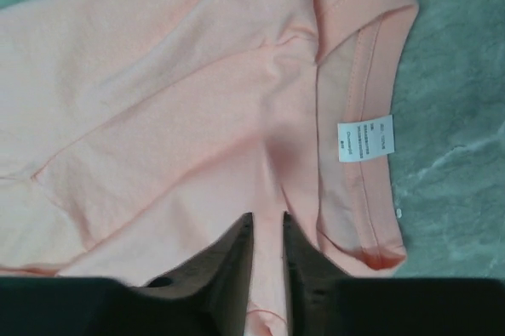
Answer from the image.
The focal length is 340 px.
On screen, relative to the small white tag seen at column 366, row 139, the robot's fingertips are lower.
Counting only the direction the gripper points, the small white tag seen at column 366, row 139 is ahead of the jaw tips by 7.1 cm.
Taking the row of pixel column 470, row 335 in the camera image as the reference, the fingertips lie above it.
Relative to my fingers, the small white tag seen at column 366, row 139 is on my right.
